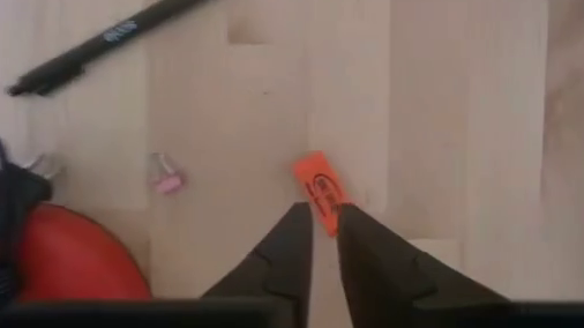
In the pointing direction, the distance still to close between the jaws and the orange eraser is 10.4 cm.
